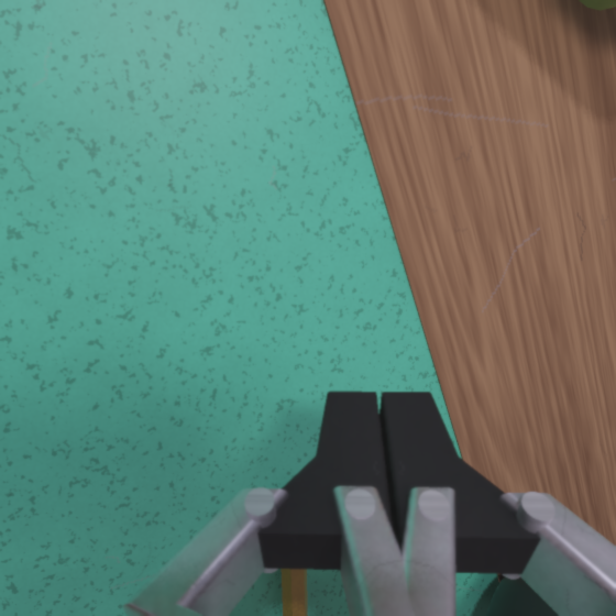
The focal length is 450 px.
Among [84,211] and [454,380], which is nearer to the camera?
[84,211]

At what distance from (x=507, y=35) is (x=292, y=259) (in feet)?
0.272

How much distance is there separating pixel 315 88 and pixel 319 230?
0.033 metres

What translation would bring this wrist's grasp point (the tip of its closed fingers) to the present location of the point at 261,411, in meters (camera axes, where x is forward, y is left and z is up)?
(0.024, 0.026, -0.006)

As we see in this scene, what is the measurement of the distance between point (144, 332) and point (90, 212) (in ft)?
0.092

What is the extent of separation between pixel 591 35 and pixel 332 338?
11.4 cm

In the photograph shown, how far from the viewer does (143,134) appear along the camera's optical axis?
95 millimetres

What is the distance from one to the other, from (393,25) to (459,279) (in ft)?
0.221

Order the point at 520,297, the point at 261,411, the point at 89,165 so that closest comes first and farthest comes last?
the point at 89,165 < the point at 261,411 < the point at 520,297

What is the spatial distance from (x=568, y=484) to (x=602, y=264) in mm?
80

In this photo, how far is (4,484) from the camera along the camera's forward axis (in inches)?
3.89

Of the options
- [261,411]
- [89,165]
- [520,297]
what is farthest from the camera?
[520,297]

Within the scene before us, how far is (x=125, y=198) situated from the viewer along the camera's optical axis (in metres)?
0.096

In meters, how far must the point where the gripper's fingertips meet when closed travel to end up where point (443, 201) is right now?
0.062

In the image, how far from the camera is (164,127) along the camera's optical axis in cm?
9.6

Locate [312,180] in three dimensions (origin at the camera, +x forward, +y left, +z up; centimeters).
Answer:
(10.9, -0.1, 3.1)

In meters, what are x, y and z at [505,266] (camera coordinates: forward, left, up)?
(0.134, -0.059, 0.012)

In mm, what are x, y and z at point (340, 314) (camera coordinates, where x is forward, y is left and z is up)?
(119, -9, -2)

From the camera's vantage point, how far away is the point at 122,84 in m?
0.092

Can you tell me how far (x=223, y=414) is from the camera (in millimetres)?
113

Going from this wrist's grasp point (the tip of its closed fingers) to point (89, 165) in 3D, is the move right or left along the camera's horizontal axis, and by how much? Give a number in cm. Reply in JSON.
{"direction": "left", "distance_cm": 5.9}

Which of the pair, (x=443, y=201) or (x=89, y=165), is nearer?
(x=89, y=165)

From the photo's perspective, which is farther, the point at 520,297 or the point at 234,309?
the point at 520,297

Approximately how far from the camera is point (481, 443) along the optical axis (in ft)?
0.473

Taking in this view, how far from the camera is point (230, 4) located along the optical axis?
0.096 m

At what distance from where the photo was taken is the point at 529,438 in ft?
0.496
